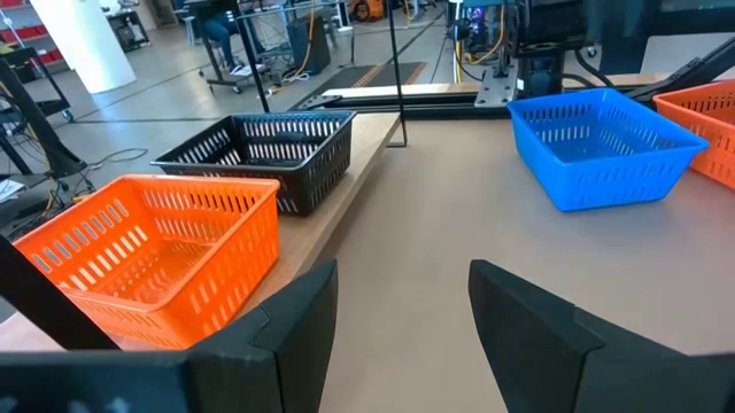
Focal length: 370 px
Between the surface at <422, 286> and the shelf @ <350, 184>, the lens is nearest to the surface at <422, 286>.
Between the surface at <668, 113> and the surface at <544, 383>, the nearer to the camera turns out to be the surface at <544, 383>.
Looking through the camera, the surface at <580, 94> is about 394 mm away.
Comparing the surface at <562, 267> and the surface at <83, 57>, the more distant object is the surface at <83, 57>.
